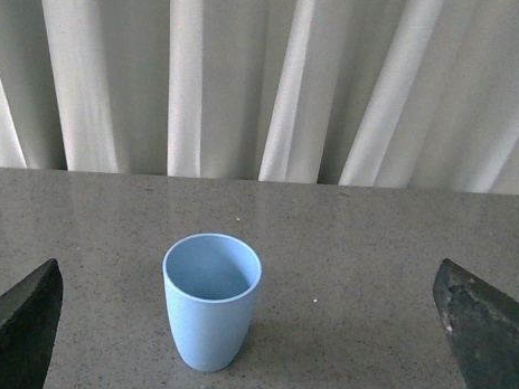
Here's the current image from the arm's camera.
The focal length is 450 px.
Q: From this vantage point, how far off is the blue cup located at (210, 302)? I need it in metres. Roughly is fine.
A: Maybe 0.32 metres.
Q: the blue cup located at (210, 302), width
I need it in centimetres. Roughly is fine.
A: Something like 7 centimetres.
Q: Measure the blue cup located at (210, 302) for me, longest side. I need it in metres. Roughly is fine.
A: Estimated 0.12 metres.
